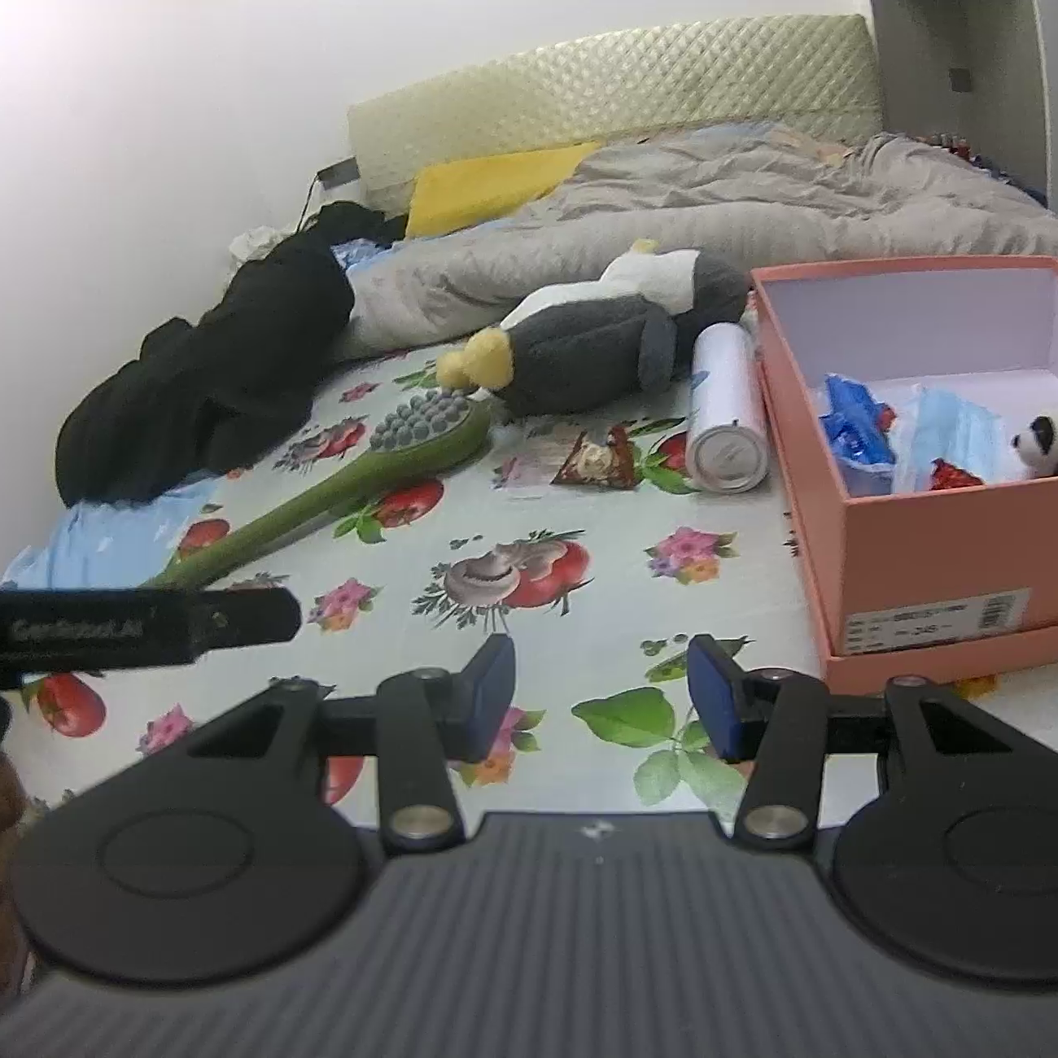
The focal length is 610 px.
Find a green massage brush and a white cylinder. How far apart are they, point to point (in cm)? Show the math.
Green massage brush: pixel (330, 487), depth ~ 50.2 cm
White cylinder: pixel (723, 424), depth ~ 39.7 cm
Difference in the image plane ~ 32.5 cm
Depth difference = 50.2 - 39.7 = 10.5 cm
Total distance = sqrt(difference in the image plane**2 + depth difference**2) = sqrt(32.5**2 + 10.5**2) = 34.2 cm
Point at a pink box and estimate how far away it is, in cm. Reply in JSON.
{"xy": [1022, 545], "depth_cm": 20.3}
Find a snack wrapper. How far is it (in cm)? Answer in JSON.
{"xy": [599, 464], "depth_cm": 45.1}
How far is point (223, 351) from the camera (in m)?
0.63
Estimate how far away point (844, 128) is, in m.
1.59
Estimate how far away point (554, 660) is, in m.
0.33
